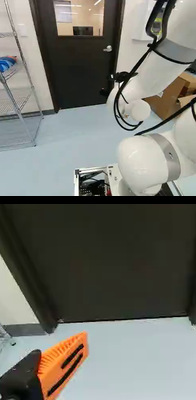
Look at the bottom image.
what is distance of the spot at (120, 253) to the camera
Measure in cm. About 100.2cm from the camera.
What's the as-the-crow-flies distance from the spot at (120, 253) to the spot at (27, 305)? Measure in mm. Around 650mm, point to point.
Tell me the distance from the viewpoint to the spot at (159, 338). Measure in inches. Somewhere near 45.6in.
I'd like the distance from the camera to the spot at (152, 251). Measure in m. 0.958m or so.
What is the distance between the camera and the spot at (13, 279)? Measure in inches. Looks like 47.0in.
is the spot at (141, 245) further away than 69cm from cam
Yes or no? Yes.
